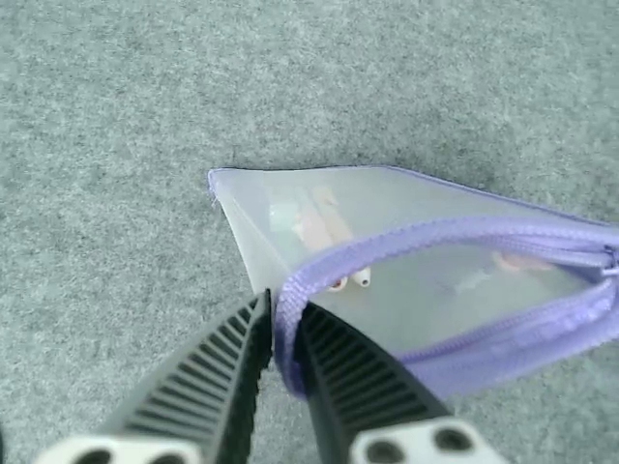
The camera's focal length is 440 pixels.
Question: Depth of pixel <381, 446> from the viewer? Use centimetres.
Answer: 7.2 centimetres

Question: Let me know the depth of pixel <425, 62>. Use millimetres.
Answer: 293 millimetres

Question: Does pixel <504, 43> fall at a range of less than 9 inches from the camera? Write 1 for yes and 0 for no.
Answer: 0

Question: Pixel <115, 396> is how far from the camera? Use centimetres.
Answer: 27.1 centimetres

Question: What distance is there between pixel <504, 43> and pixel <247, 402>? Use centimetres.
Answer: 29.5 centimetres

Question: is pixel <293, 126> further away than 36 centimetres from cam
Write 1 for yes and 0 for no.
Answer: 0

